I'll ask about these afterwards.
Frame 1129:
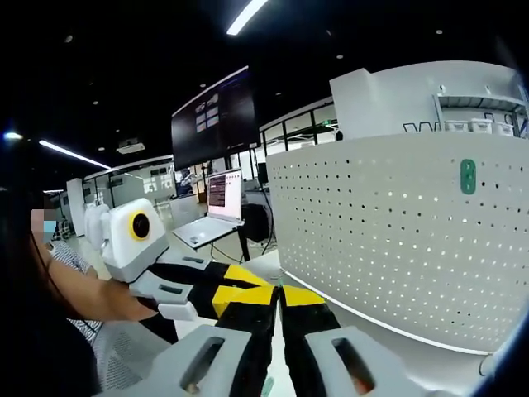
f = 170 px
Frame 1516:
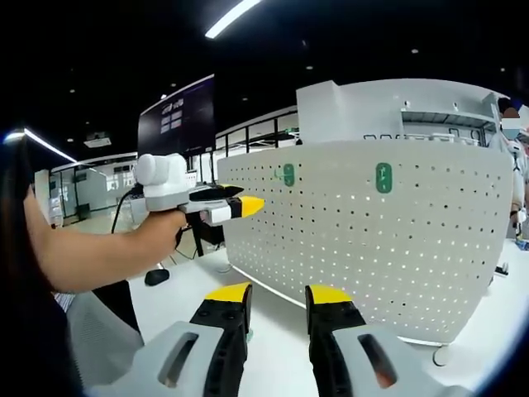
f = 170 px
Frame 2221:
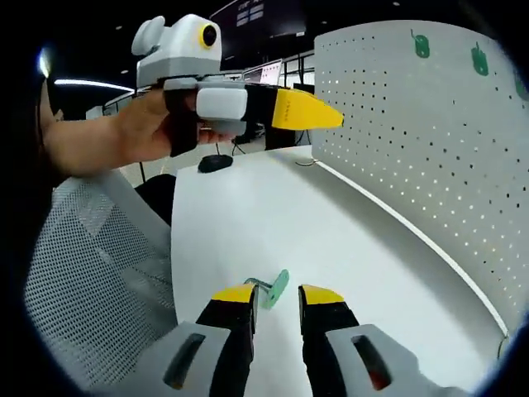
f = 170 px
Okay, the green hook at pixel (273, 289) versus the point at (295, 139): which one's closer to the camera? The green hook at pixel (273, 289).
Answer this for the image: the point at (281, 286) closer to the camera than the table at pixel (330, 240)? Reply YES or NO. YES.
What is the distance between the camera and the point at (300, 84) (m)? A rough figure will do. 2.2 meters.
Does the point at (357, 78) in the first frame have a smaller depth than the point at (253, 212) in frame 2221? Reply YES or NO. NO.
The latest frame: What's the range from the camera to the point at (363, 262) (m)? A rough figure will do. 0.2 meters.
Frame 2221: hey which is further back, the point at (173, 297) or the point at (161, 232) The point at (161, 232).
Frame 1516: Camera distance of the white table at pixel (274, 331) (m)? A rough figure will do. 0.3 meters.
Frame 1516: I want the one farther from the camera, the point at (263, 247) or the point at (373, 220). The point at (263, 247).
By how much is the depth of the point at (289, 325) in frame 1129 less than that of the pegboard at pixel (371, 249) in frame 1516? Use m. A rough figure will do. 0.2 meters.
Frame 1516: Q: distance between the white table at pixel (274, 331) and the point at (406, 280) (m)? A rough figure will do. 0.3 meters.
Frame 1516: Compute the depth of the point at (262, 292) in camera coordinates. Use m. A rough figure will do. 0.4 meters.
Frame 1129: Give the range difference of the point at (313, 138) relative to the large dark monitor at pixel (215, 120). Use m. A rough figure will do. 3.4 meters.
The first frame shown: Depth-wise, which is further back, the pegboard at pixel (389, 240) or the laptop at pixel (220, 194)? The laptop.
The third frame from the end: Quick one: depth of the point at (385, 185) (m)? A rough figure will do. 0.2 meters.
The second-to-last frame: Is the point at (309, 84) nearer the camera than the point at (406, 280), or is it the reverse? The point at (406, 280).
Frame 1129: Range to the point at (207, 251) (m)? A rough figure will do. 2.5 meters.
